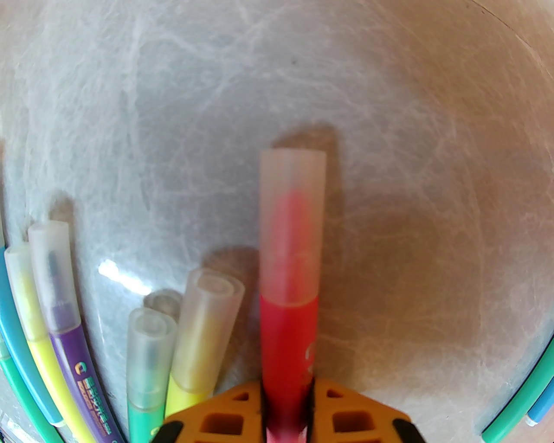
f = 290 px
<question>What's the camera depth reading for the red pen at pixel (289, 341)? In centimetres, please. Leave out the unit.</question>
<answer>7</answer>
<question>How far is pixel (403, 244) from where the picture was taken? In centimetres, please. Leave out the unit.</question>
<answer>8</answer>
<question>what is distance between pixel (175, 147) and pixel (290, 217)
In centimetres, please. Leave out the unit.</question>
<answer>4</answer>
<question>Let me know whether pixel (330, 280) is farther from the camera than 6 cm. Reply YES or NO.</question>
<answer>YES</answer>
